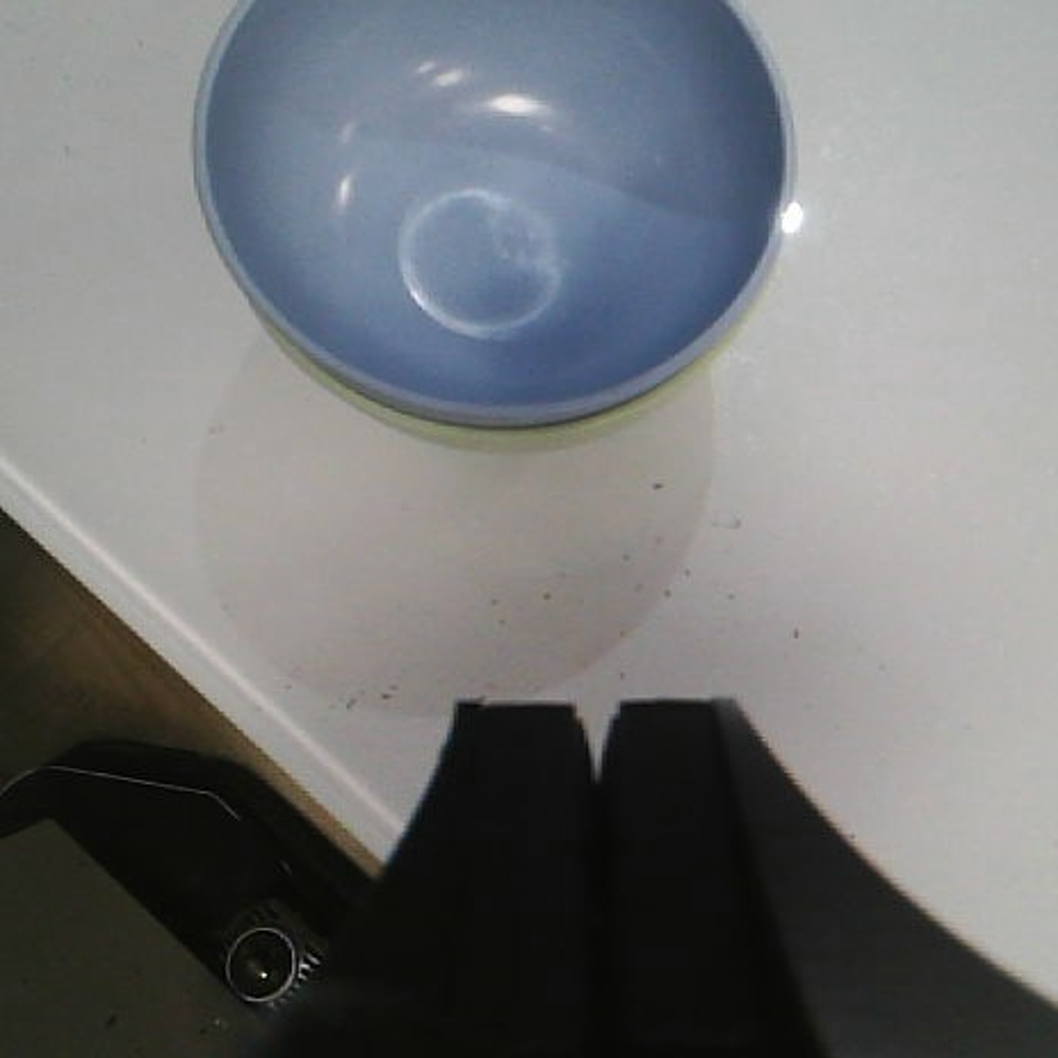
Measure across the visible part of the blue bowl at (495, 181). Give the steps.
Real size: about 13.2 cm
Edge pixels: (199, 194), (783, 194)
Size in pixels = 783 - 199 = 584 px
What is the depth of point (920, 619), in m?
0.30
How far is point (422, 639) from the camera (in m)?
0.29
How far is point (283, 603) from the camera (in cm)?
29.6
